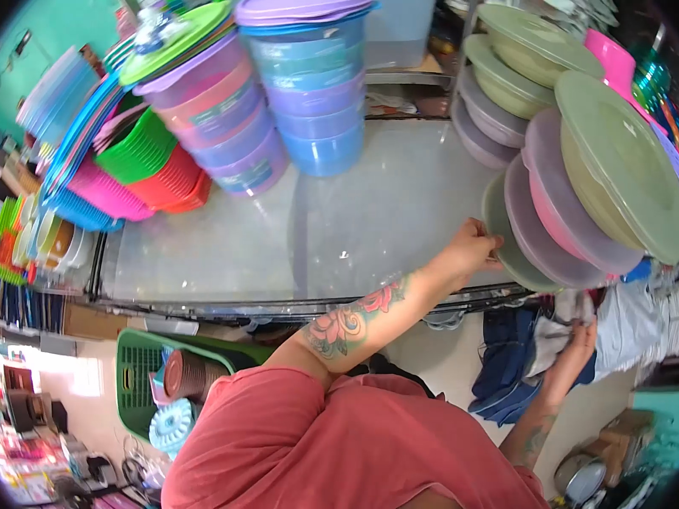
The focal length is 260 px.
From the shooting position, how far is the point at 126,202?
411mm

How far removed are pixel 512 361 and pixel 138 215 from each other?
5.086ft

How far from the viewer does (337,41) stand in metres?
0.227

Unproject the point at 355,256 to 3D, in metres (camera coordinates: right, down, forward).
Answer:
(0.043, 0.004, 0.692)

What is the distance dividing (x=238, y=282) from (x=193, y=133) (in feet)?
1.244

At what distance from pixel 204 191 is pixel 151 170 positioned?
6.45 inches

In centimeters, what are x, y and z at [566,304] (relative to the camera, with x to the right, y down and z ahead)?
(37.7, 8.1, 30.6)

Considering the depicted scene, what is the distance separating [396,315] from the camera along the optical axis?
0.313 m

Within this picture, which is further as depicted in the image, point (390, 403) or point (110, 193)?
point (110, 193)

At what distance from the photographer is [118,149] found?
10.60 inches

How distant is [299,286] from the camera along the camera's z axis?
43.7 cm

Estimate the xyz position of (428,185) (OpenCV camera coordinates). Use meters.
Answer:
(0.258, -0.200, 0.711)

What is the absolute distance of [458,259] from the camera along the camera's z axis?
310 millimetres

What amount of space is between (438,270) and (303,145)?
1.055 ft

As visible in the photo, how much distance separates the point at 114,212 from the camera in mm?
433

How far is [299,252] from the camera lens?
0.460 m

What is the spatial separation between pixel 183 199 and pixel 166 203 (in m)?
0.055

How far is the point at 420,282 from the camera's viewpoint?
315 mm

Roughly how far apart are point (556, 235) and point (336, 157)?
40.7 cm
